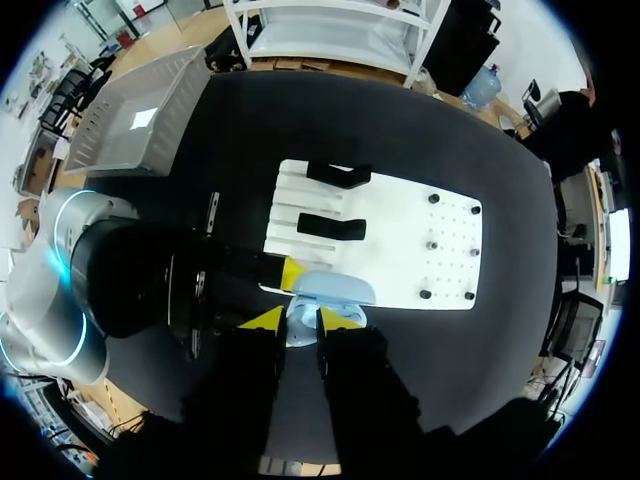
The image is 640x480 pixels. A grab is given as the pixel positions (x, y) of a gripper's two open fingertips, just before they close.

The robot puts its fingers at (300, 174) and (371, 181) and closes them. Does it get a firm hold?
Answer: Yes

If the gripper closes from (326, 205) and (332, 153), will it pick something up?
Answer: Yes

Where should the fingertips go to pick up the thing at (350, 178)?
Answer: [[339, 200], [342, 160]]

